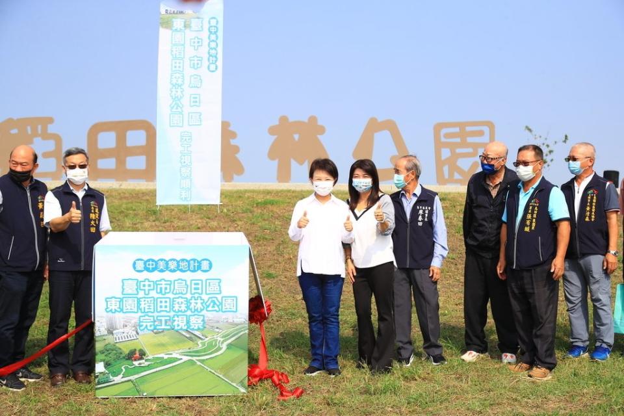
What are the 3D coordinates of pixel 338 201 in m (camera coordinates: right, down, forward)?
(0.21, -0.05, 4.94)

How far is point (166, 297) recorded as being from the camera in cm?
445

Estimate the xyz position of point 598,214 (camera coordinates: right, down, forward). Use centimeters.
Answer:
(245, 5, 541)

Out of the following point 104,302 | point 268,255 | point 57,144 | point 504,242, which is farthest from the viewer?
point 57,144

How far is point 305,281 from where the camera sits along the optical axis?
493 centimetres

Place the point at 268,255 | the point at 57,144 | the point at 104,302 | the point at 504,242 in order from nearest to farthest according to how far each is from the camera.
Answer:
the point at 104,302 < the point at 504,242 < the point at 268,255 < the point at 57,144

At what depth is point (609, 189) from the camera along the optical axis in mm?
5410

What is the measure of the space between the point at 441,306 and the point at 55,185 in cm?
987

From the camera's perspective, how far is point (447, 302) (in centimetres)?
885

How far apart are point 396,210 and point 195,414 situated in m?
2.30

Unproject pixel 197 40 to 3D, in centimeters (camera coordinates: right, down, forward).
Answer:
(-187, -273, 1032)

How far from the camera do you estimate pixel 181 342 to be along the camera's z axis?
4.46 m

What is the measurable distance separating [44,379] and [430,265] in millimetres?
3239

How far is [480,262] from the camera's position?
556cm

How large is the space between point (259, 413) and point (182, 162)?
6.63 meters

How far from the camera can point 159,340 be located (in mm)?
4445

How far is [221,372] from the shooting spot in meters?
4.54

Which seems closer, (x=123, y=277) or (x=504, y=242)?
(x=123, y=277)

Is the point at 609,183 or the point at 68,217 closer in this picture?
the point at 68,217

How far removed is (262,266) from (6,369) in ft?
18.6

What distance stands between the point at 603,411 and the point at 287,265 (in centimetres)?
647

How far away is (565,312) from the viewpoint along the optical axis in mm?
8094
